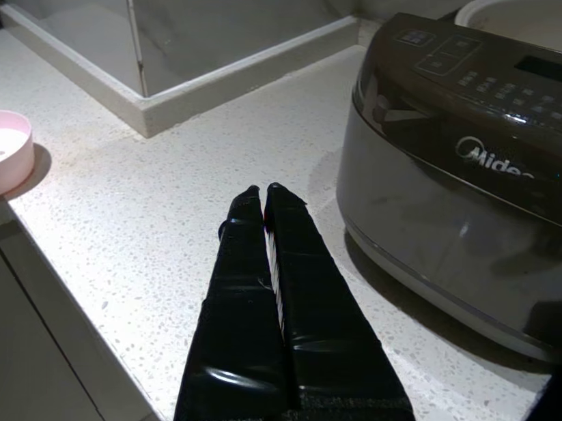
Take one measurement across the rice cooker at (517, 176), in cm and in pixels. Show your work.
Physical size ≈ 17.4 cm
Edges: (478, 331), (549, 50)
Apparent size = √((549 − 478)² + (331 − 50)²) = 290 px
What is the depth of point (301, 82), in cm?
62.1
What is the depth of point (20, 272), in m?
0.552
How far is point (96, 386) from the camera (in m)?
0.791
